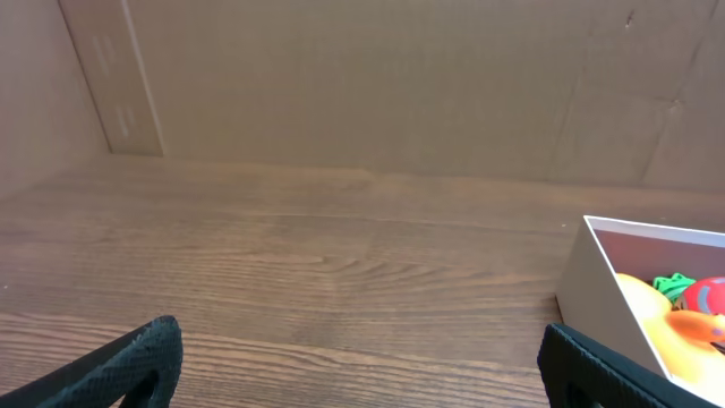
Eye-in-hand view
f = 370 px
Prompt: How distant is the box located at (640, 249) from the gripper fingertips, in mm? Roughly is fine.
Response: 325 mm

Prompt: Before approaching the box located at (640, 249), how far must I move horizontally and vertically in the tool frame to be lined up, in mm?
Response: 239 mm right, 101 mm down

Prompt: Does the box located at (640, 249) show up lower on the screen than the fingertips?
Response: no

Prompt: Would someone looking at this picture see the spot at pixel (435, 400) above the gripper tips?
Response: no

